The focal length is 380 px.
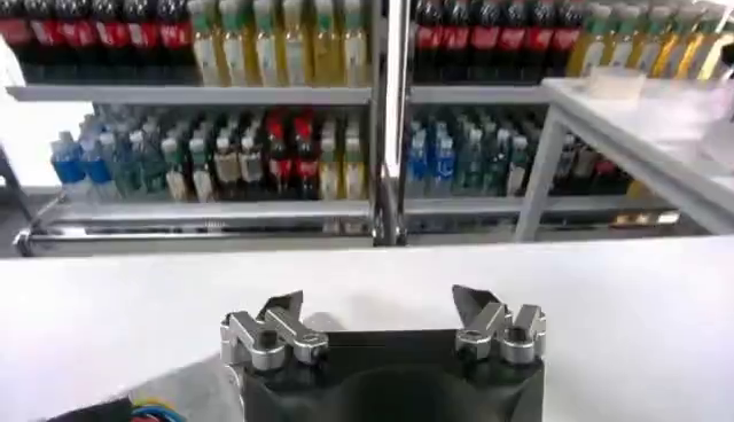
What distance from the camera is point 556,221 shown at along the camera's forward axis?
1.160m

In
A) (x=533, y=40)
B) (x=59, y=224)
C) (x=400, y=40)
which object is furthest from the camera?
(x=59, y=224)

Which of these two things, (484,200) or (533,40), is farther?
(484,200)

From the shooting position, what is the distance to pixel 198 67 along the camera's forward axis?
94.9 centimetres

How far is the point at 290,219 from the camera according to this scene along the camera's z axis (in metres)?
1.102

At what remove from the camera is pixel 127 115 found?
45.27 inches

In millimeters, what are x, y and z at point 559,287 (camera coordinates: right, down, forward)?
(143, 52, 287)

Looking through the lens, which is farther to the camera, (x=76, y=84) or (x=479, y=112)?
(x=479, y=112)

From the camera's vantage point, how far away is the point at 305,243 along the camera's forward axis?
1.128 m

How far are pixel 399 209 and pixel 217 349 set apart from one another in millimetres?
836

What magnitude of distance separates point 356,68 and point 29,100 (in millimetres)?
806

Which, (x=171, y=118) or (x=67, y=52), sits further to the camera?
(x=171, y=118)

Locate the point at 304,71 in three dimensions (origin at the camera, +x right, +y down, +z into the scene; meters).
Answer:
(-0.168, -0.367, 0.949)

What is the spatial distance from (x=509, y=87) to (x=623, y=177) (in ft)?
1.611

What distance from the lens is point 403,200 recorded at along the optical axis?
3.459 feet

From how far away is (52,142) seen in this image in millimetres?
1037

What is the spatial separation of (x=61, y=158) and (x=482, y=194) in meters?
1.191

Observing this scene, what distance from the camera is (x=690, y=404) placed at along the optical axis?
21.1cm

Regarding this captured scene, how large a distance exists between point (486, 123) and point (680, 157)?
66.6 centimetres

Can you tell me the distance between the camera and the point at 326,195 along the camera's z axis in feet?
3.677

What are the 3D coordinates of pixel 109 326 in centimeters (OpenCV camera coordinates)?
(-17.0, 7.0, 24.4)

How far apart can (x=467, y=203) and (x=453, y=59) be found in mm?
408

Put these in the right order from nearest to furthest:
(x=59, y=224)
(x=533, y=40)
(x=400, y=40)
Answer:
(x=400, y=40)
(x=533, y=40)
(x=59, y=224)
